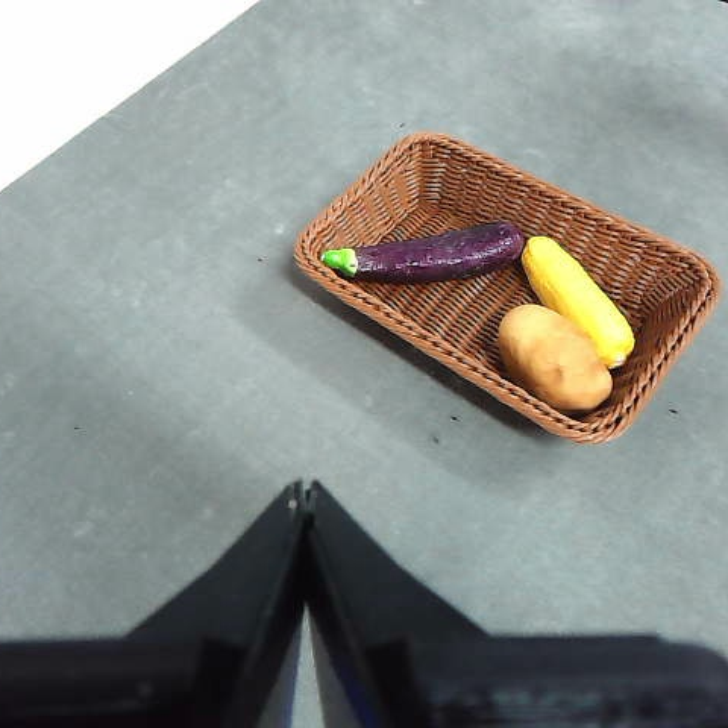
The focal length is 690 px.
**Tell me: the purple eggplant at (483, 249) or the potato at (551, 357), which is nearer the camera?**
The potato.

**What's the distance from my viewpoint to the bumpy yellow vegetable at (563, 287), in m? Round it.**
0.55 m.

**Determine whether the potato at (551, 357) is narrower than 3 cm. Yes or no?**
No.

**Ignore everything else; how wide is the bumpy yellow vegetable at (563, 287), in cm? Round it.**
4 cm.

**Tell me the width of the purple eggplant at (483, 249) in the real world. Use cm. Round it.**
4 cm.

